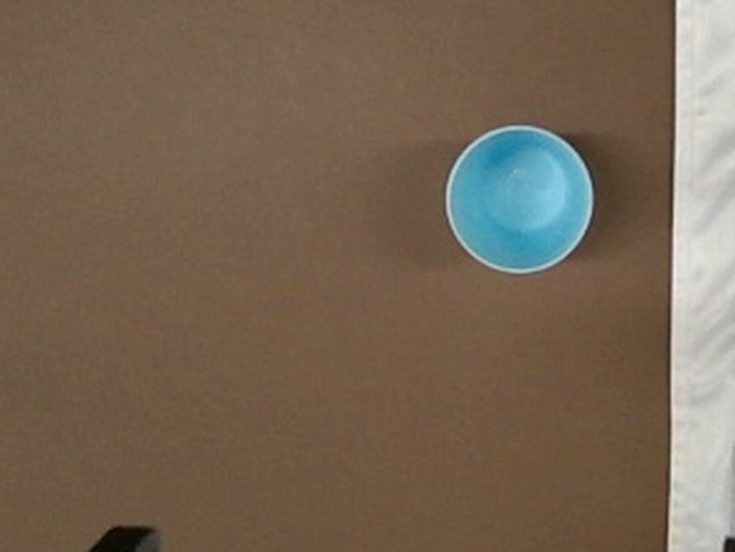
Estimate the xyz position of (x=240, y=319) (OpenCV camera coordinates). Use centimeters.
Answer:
(-7.7, 2.6, 61.9)

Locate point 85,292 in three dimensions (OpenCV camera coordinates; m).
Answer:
(-0.176, 0.009, 0.636)

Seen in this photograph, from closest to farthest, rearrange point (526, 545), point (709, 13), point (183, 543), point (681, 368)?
point (709, 13) → point (681, 368) → point (526, 545) → point (183, 543)

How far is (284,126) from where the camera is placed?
596 mm

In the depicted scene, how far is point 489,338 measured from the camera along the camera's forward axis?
590 millimetres

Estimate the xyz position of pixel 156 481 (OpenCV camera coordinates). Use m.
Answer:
(-0.132, 0.131, 0.645)

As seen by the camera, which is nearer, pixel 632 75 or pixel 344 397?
pixel 632 75

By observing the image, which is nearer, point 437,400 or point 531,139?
point 531,139

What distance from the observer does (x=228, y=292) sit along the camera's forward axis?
0.618 metres

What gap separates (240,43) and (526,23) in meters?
0.175

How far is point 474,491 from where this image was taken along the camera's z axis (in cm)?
60.6

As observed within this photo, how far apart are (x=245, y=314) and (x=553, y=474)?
0.713 ft

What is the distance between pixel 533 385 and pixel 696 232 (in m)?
0.137

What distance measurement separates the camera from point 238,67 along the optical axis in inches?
23.46

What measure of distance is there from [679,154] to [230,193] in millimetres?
276

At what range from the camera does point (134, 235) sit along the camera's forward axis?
0.625m

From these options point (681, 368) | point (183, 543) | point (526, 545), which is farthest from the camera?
point (183, 543)

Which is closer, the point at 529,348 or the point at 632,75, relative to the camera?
the point at 632,75

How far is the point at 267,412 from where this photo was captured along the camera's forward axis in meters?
0.625

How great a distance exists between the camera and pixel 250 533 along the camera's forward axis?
2.094ft

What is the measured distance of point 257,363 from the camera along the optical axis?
0.621 meters

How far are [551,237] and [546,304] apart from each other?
0.049 m

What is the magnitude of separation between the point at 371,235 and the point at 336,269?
0.101 feet
